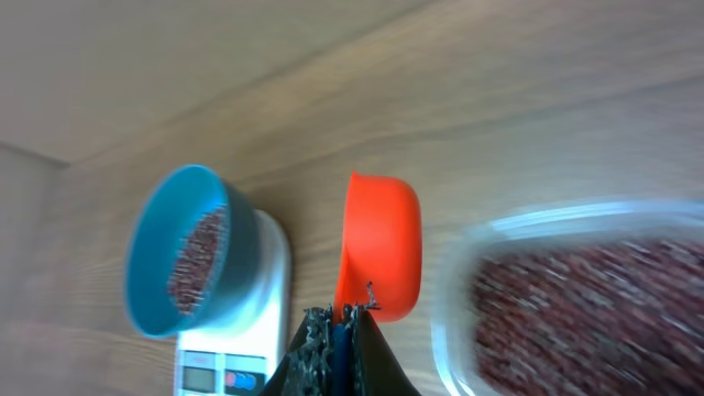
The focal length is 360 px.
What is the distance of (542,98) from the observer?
0.295m

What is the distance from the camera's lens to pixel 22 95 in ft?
2.034

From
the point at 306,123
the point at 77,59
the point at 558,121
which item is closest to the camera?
the point at 558,121

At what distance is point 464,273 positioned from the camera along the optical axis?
0.760 ft

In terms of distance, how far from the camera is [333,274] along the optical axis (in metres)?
0.357

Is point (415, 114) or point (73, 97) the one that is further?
point (73, 97)

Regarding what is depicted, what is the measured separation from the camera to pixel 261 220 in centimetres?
38.2

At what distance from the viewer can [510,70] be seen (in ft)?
1.041

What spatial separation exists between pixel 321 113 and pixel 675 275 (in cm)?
35.5

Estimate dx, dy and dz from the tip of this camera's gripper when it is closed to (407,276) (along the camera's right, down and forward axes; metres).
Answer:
(0.022, -0.004, 0.041)

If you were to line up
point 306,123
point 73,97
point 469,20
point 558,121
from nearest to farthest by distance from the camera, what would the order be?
point 558,121, point 469,20, point 306,123, point 73,97

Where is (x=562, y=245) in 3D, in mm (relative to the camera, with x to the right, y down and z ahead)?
(134, 31, 223)

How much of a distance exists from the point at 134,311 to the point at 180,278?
54mm

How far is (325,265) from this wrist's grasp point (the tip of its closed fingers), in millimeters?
275

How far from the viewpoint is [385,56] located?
408 mm

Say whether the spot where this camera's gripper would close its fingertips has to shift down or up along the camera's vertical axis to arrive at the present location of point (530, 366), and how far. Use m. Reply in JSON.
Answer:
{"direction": "down", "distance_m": 0.069}

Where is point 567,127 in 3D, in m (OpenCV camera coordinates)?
(0.170, -0.054, 0.277)

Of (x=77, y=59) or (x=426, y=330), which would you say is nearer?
(x=426, y=330)

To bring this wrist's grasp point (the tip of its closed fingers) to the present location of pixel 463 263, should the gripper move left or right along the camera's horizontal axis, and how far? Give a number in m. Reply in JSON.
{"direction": "right", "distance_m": 0.072}

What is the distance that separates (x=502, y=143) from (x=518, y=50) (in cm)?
9.1

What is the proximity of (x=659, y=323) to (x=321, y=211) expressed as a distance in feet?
0.936

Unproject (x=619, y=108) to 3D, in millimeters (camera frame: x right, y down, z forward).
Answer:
(200, -65, 261)

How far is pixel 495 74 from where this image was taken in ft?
1.065

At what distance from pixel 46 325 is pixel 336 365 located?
0.891m

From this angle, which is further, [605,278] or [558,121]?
[558,121]

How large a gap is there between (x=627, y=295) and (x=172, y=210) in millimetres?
418

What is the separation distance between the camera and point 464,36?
0.356 m
